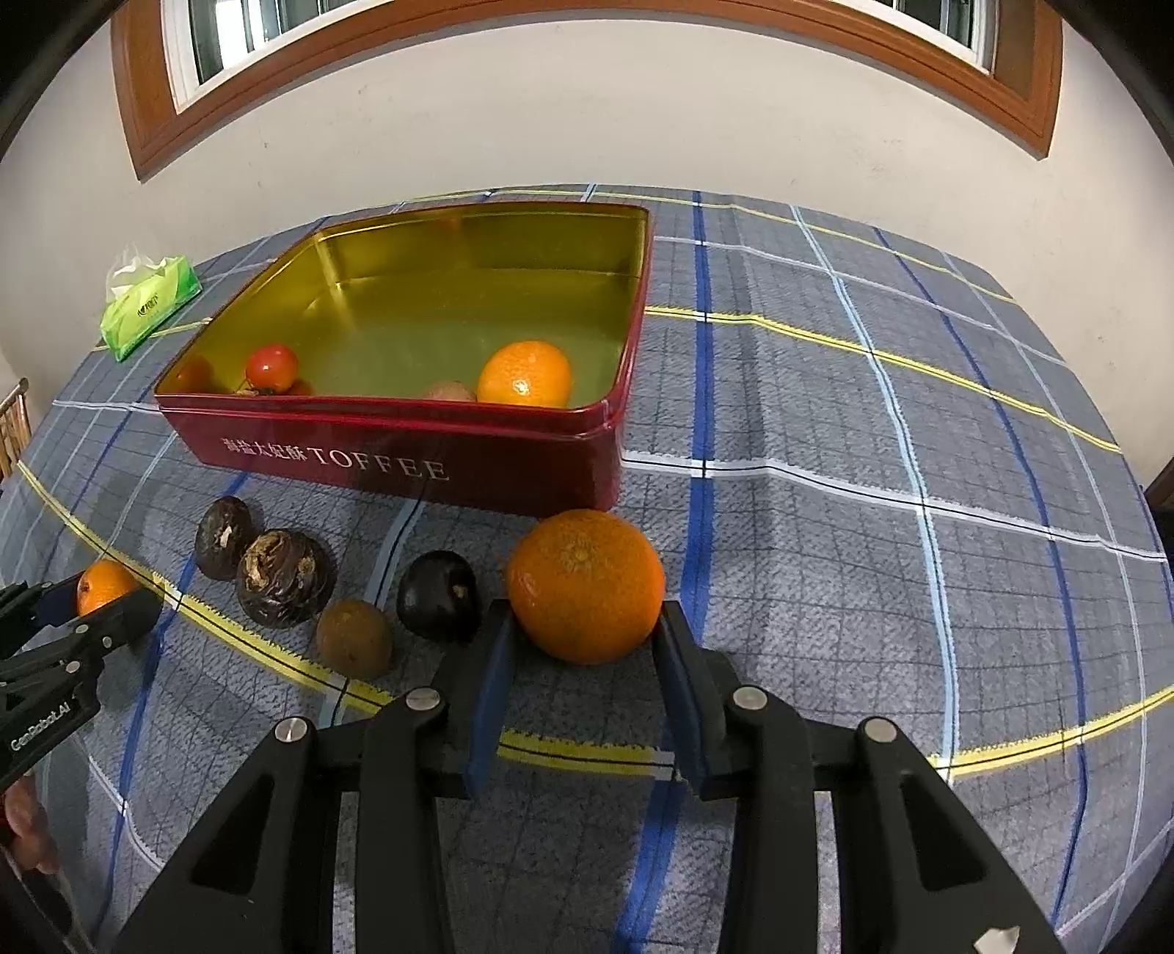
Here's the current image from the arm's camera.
Q1. Any idea how wide the orange is?
A1. 0.038 m

Q2. What depth would a depth sensor at the camera report for the orange?
A2. 0.103 m

